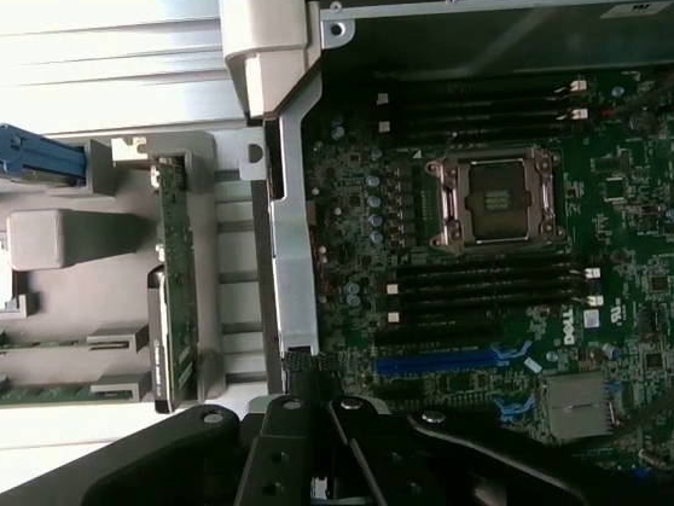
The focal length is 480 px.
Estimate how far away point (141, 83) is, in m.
0.37
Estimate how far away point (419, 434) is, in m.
0.10
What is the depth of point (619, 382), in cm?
36.0
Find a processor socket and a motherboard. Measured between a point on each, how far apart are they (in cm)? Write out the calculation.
Processor socket: pixel (497, 192), depth ≈ 35.4 cm
Motherboard: pixel (493, 216), depth ≈ 35.4 cm
Difference across the image ≈ 1.8 cm
Depth difference = 35.4 − 35.4 = 0.0 cm
Distance = √(difference across the image² + depth difference²) = √(1.8² + 0.0²) = 1.8 cm
